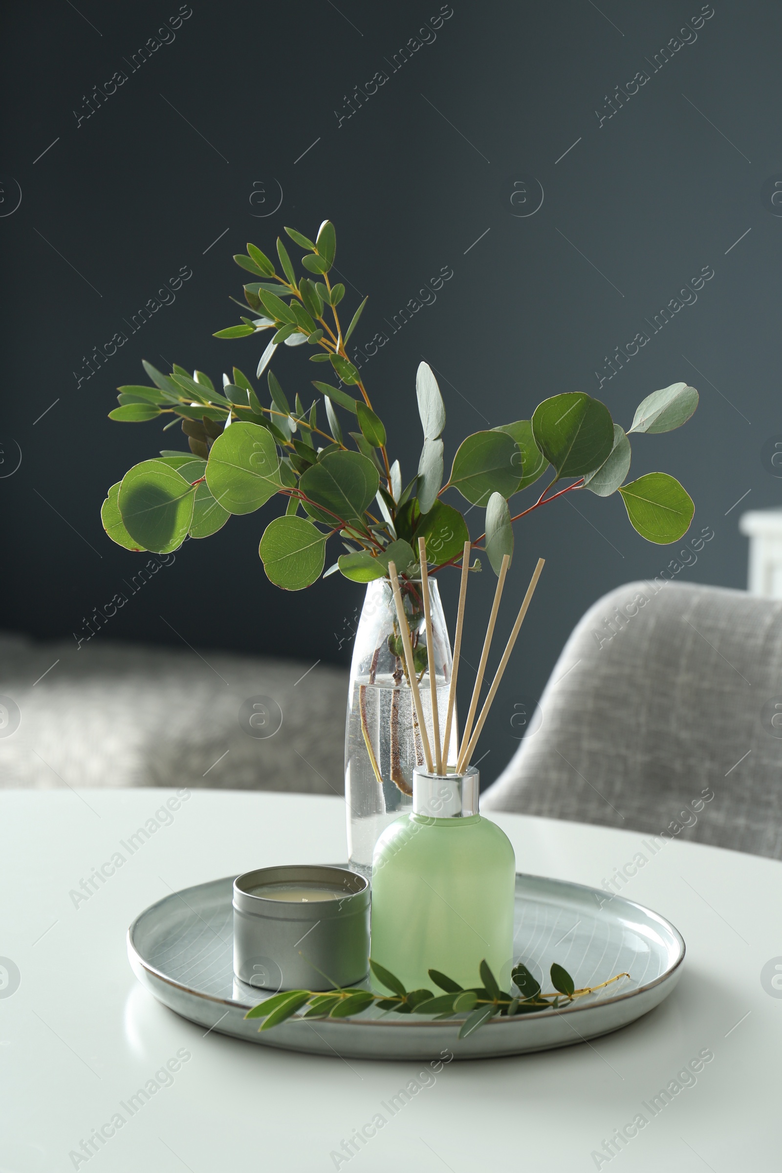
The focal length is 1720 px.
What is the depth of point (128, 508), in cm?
93.5
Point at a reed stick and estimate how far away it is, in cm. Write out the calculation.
Pixel: (430, 645)
Endpoints: (421, 537), (440, 772)
Size in pixels = sqrt((440 - 421)^2 + (772 - 537)^2) = 236 px
Real size ≈ 12.7 cm
Distance = focal length * real size / size in pixels = 1720 * 12.7 / 236 = 92.6 cm
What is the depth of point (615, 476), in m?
0.928
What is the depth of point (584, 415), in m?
0.907
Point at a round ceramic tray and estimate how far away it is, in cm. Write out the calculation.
Pixel: (541, 941)
Endpoints: (137, 974), (677, 974)
Size in pixels = 677 - 137 = 540 px
Real size ≈ 29.5 cm
Distance = focal length * real size / size in pixels = 1720 * 29.5 / 540 = 94.0 cm
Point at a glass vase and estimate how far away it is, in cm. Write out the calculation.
Pixel: (389, 712)
Endpoints: (366, 877), (410, 581)
Size in pixels = sqrt((410 - 366)^2 + (877 - 581)^2) = 299 px
Real size ≈ 17.4 cm
Distance = focal length * real size / size in pixels = 1720 * 17.4 / 299 = 100.1 cm
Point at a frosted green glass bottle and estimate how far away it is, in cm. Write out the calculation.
Pixel: (443, 887)
Endpoints: (429, 988), (443, 777)
Size in pixels = sqrt((443 - 429)^2 + (988 - 777)^2) = 211 px
Real size ≈ 11.0 cm
Distance = focal length * real size / size in pixels = 1720 * 11.0 / 211 = 89.7 cm
